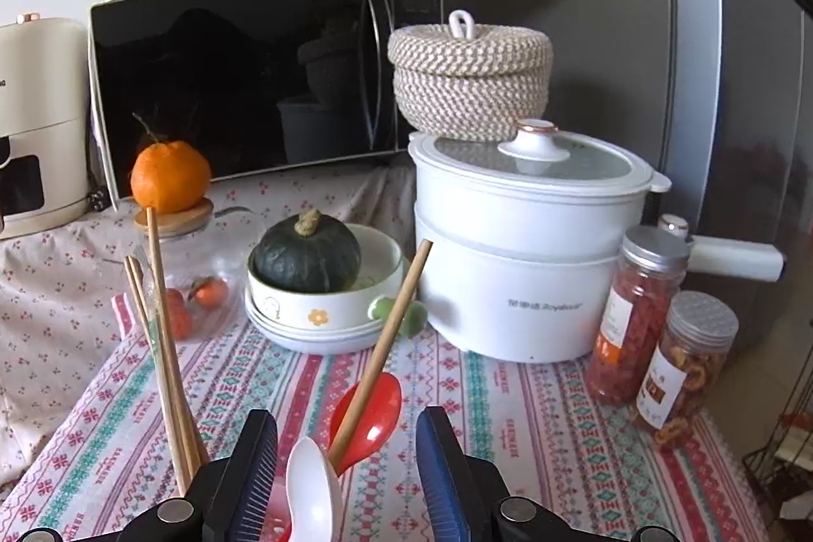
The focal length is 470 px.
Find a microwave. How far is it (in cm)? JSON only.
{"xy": [263, 68], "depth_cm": 52.4}
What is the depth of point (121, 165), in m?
0.504
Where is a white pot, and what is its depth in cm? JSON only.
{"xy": [499, 305], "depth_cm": 38.6}
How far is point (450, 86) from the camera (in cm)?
39.7
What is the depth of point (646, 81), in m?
0.478
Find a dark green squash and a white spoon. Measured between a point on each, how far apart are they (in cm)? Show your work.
Dark green squash: at (309, 251), depth ≈ 42.7 cm
White spoon: at (313, 486), depth ≈ 15.7 cm
Offset across the image ≈ 10.9 cm
Depth offset = 42.7 - 15.7 = 27.0 cm
Straight-line distance = √(offset across the image² + depth offset²) = √(10.9² + 27.0²) = 29.1 cm
